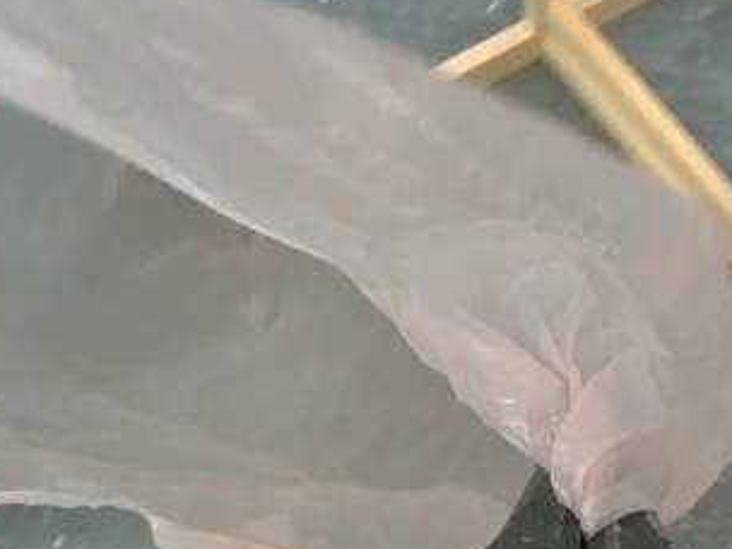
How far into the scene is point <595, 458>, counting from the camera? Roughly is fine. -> 126mm
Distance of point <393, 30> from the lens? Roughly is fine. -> 628mm
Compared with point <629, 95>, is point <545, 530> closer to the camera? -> yep
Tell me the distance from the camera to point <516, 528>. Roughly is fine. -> 109mm
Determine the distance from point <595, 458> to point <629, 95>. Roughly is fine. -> 448mm
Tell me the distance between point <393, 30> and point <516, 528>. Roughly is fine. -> 546mm
